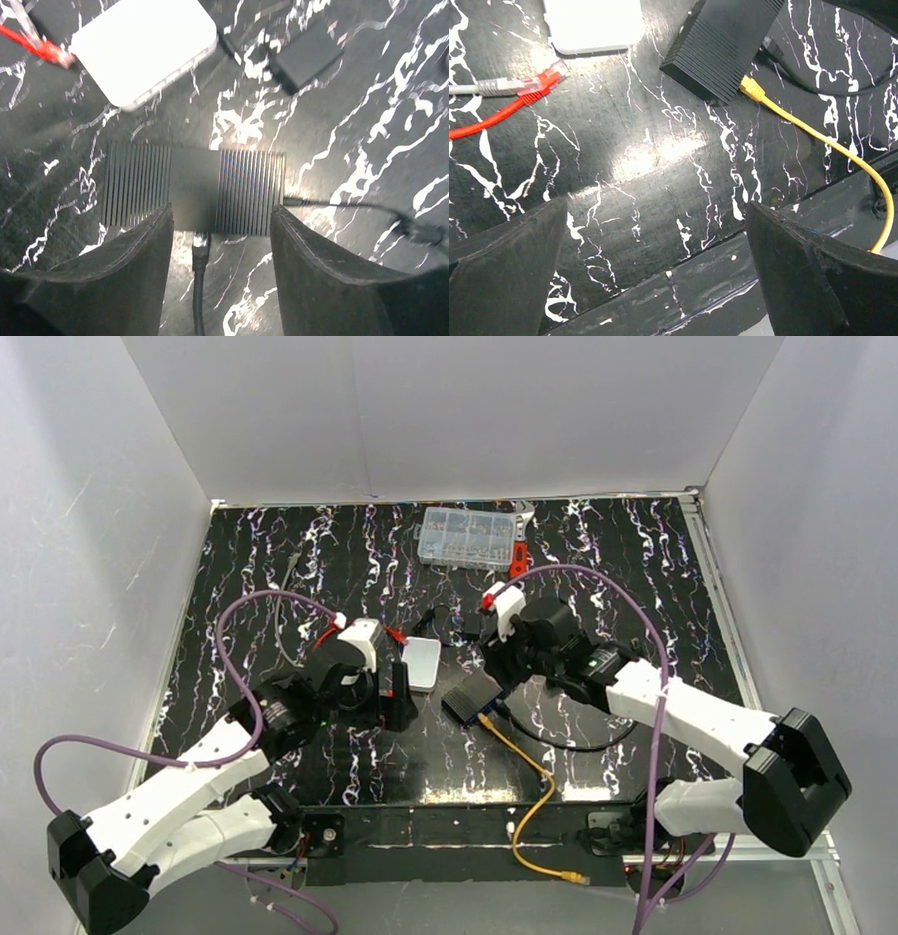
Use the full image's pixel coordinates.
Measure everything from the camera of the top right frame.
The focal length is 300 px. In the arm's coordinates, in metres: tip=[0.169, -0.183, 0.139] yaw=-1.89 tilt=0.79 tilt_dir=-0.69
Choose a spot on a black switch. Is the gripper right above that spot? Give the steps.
Black switch: at (718, 45)
Where the gripper would land: (605, 170)
Error right in the image ≈ 0.095 m
Error up in the image ≈ 0.108 m
Image right, in the arm's axes = (cos(yaw), sin(yaw)) = (cos(-1.89), sin(-1.89)) = (-0.314, -0.949)
Image up, in the arm's axes = (-sin(yaw), cos(yaw)) = (0.949, -0.314)
Move = error right * image right + error up * image up = 0.095 * (-0.314, -0.949) + 0.108 * (0.949, -0.314) = (0.073, -0.124) m
Target = tip + move = (0.169, -0.183) + (0.073, -0.124) = (0.242, -0.307) m
Distance to move = sqrt(0.073^2 + (-0.124)^2) = 0.144 m
Lined up (within 0.02 m)? 0.144 >= 0.02, so no
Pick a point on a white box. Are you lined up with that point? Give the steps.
White box: at (592, 24)
Where the gripper would land: (605, 170)
Error right in the image ≈ -0.012 m
Error up in the image ≈ 0.114 m
Image right, in the arm's axes = (cos(yaw), sin(yaw)) = (cos(-1.89), sin(-1.89)) = (-0.314, -0.949)
Image up, in the arm's axes = (-sin(yaw), cos(yaw)) = (0.949, -0.314)
Move = error right * image right + error up * image up = -0.012 * (-0.314, -0.949) + 0.114 * (0.949, -0.314) = (0.112, -0.024) m
Target = tip + move = (0.169, -0.183) + (0.112, -0.024) = (0.281, -0.207) m
Distance to move = sqrt(0.112^2 + (-0.024)^2) = 0.115 m
Lined up (within 0.02 m)? 0.115 >= 0.02, so no
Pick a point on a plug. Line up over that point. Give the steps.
Plug: at (750, 88)
Where the gripper would land: (605, 170)
Error right in the image ≈ 0.136 m
Error up in the image ≈ 0.075 m
Image right, in the arm's axes = (cos(yaw), sin(yaw)) = (cos(-1.89), sin(-1.89)) = (-0.314, -0.949)
Image up, in the arm's axes = (-sin(yaw), cos(yaw)) = (0.949, -0.314)
Move = error right * image right + error up * image up = 0.136 * (-0.314, -0.949) + 0.075 * (0.949, -0.314) = (0.028, -0.153) m
Target = tip + move = (0.169, -0.183) + (0.028, -0.153) = (0.197, -0.336) m
Distance to move = sqrt(0.028^2 + (-0.153)^2) = 0.156 m
Lined up already (within 0.02 m)? 0.156 >= 0.02, so no
